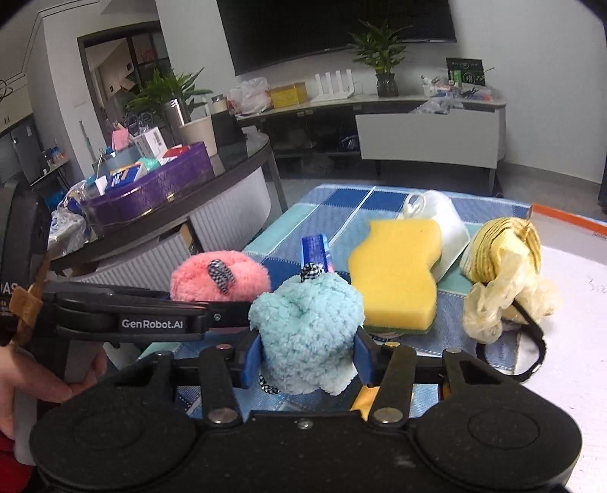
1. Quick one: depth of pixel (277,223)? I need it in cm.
Approximately 41.1 cm.
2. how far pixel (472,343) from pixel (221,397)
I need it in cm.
Close to 20.1 cm.
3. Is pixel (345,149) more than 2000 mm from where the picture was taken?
no
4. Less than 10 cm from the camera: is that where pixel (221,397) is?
yes
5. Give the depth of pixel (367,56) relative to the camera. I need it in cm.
That's 106.2 cm.
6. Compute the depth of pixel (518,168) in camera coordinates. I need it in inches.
That's 46.9 in.
